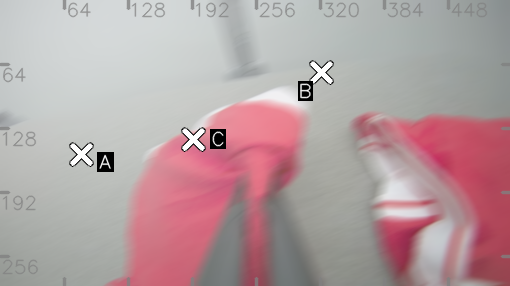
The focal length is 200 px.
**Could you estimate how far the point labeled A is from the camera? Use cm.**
26.6 cm

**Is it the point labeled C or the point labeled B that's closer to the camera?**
The point labeled C

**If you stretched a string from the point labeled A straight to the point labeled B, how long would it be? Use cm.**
36.7 cm

